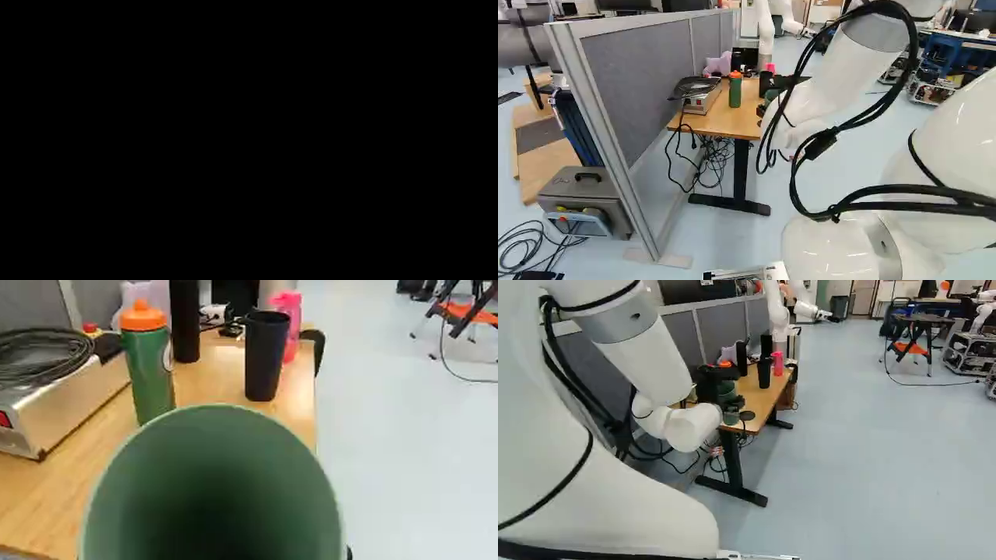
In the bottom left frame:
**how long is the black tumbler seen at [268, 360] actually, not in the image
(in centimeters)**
17.7 cm.

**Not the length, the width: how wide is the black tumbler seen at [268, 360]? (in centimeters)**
7.6 cm.

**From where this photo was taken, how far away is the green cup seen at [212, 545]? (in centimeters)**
18.0 cm.

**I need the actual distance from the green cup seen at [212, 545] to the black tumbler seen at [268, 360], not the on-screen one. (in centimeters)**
46.2 cm.

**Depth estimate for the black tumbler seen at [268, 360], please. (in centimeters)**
56.8 cm.

